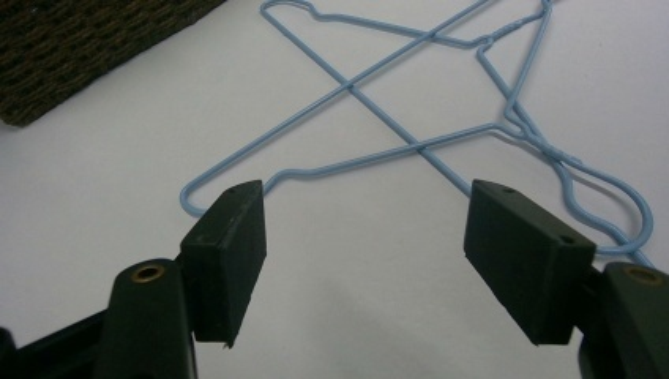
depth of the basket @ (71, 48)
Use a full sentence. Looking through the camera, the basket @ (71, 48) is about 30 centimeters away.
what depth is the spot at (213, 38) at
Use a full sentence. The spot at (213, 38) sits 34 centimeters from the camera.
The spot at (92, 202) closer than 30 centimeters to the lens? (Y/N) Y
Quick one: how much further out is the spot at (616, 95) than the spot at (210, 270)? Use a full sentence. The front-to-back separation from the spot at (210, 270) back to the spot at (616, 95) is 17 centimeters.
Is the spot at (575, 307) farther from the camera than the spot at (84, 56)? (Y/N) N
